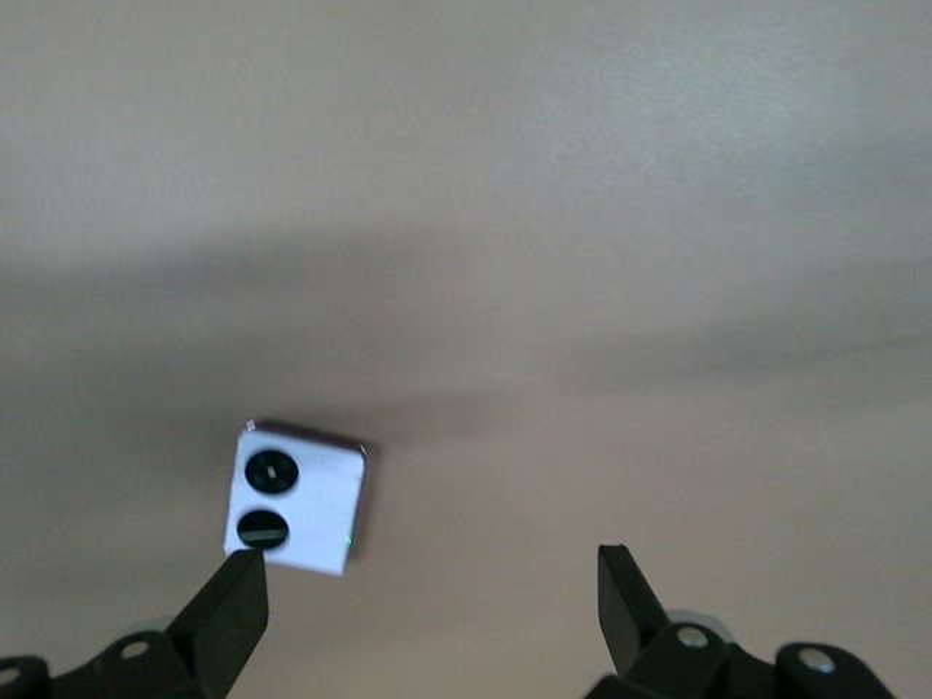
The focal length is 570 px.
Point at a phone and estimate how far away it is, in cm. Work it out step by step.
Location: (294, 500)
Edge pixels: (231, 483), (357, 509)
Span in the image = √((357 − 231)² + (509 − 483)²) = 129 px
True span ≈ 7.4 cm
Depth = focal length × true span / span in the image = 570 × 7.4 / 129 = 32.7 cm
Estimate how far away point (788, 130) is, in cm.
29.5
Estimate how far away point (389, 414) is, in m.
0.335
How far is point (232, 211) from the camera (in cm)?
30.5
